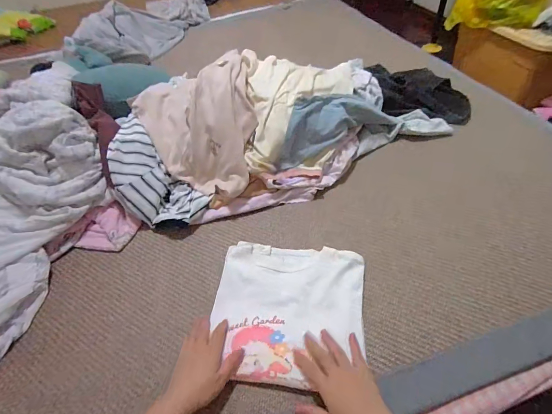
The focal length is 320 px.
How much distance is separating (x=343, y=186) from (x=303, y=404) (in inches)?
18.05

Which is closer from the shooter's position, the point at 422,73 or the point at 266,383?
the point at 266,383

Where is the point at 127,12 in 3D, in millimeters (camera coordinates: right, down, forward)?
(-644, -847, 1393)

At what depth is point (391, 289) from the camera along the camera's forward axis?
1.861 ft

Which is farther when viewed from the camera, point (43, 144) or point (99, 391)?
point (43, 144)

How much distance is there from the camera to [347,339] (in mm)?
493

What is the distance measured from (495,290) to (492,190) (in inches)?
10.74

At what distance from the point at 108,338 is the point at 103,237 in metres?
0.239

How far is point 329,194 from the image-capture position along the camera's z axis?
2.423ft

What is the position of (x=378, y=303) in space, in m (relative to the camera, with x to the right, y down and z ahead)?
(0.175, 0.165, 0.549)

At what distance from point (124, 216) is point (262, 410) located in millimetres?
505

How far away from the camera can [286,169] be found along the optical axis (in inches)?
29.33

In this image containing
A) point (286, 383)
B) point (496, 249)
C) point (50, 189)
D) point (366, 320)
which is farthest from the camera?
point (50, 189)

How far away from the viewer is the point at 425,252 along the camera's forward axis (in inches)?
24.64

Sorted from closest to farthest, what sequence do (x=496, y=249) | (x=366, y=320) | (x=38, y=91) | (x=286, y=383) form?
(x=286, y=383), (x=366, y=320), (x=496, y=249), (x=38, y=91)

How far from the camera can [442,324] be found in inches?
20.25

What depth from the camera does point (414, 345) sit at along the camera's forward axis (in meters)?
0.497

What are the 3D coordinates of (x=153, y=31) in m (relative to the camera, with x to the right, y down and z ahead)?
(-0.574, -0.828, 1.508)

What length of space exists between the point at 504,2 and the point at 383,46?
0.756 meters

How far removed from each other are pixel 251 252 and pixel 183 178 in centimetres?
25.6

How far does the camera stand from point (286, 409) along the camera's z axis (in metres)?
0.460

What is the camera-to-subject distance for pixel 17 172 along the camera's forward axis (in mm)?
691

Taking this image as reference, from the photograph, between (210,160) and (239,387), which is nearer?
(239,387)
